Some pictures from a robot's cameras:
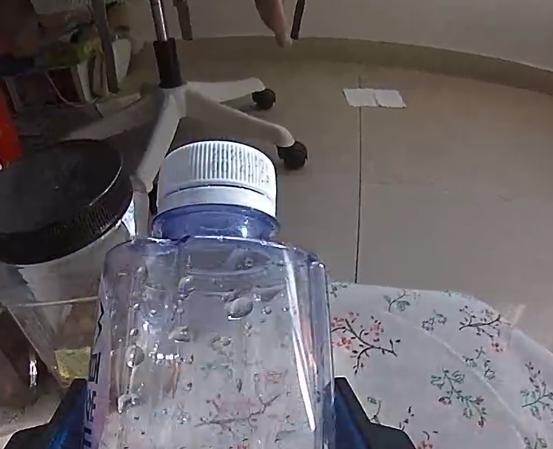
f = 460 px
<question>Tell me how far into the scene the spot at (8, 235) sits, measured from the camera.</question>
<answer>Around 19.5 cm.</answer>
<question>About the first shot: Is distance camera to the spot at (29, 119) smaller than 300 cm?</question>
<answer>Yes.</answer>
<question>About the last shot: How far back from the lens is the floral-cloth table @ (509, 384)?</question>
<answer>Around 29.8 cm.</answer>
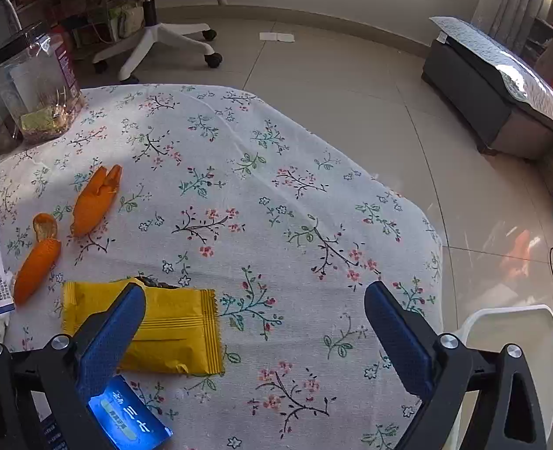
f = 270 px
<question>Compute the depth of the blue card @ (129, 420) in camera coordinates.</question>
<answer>Around 11.4 cm.</answer>
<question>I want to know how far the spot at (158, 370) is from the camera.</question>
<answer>Around 15.1 cm.</answer>
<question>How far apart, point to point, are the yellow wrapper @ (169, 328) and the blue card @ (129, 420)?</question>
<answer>Around 7.1 cm.</answer>
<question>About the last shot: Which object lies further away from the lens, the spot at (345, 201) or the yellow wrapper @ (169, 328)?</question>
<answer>The spot at (345, 201).</answer>
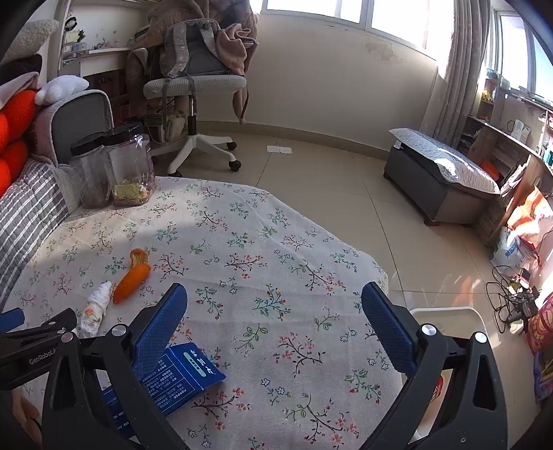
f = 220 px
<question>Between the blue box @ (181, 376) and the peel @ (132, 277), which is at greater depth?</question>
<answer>The peel.</answer>
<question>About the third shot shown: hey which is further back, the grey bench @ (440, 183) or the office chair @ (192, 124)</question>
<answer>The office chair.</answer>
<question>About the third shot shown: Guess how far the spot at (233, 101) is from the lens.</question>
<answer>Around 111.9 cm.</answer>
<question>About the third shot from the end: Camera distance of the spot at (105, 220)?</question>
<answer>Around 22.1 cm.</answer>
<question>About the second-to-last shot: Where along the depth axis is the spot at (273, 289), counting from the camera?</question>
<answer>Around 19.5 cm.</answer>
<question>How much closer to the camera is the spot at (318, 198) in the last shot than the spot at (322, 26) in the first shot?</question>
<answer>52.6 cm.</answer>
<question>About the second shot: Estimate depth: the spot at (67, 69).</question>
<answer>Around 24.2 cm.</answer>
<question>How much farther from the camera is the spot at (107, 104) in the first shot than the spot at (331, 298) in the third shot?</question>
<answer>110.9 cm.</answer>
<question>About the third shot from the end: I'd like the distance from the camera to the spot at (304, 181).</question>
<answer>Around 96.7 cm.</answer>
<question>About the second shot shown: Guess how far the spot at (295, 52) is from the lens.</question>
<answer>Around 99.2 cm.</answer>
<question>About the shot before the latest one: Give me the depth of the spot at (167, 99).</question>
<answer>Around 30.9 cm.</answer>
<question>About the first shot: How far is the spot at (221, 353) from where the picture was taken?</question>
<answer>Around 9.1 cm.</answer>
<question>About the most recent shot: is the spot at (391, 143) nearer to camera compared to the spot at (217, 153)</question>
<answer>No.</answer>
